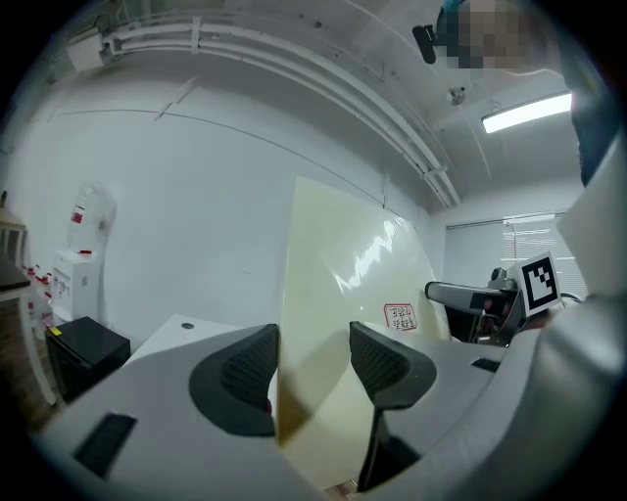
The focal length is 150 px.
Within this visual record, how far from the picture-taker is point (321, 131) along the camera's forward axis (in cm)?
131.6

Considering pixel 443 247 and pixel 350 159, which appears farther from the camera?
pixel 443 247

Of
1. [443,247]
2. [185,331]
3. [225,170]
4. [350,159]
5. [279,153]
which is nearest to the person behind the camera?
[185,331]

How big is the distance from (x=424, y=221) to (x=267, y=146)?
2.46 metres

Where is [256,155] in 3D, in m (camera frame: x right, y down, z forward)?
(-0.462, -0.774, 1.020)

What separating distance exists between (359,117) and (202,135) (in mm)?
1431

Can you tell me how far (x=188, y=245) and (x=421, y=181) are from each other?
3384 millimetres

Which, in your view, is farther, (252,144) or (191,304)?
(252,144)

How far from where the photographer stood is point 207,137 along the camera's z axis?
2.763ft

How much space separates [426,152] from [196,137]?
225.1 cm

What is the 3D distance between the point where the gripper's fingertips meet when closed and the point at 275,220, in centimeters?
105.7

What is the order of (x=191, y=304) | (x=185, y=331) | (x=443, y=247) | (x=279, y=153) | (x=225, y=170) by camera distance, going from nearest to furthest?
(x=185, y=331) < (x=191, y=304) < (x=225, y=170) < (x=279, y=153) < (x=443, y=247)

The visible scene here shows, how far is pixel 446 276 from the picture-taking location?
1792 millimetres

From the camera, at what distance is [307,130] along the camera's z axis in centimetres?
123.8

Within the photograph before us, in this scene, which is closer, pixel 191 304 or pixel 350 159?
pixel 191 304

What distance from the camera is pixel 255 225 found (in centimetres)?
101.7

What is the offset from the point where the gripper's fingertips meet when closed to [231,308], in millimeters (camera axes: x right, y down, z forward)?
(-581, 349, 809)

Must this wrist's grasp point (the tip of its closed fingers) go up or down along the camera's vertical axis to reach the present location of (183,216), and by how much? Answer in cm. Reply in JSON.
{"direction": "up", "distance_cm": 28.7}

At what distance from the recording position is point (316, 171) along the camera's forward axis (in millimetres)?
1261

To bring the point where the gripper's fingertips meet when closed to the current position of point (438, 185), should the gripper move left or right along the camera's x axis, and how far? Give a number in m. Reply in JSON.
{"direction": "right", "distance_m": 1.801}

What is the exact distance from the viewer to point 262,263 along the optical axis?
1.03m

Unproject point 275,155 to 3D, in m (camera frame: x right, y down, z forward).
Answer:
(-0.318, -0.809, 1.092)

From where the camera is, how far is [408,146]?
1306 millimetres

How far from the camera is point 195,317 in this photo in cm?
80.3

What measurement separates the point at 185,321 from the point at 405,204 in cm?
254.9

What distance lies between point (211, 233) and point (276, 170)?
697 millimetres

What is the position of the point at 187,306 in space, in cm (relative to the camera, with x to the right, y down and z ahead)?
(-85.2, 37.6, 78.6)
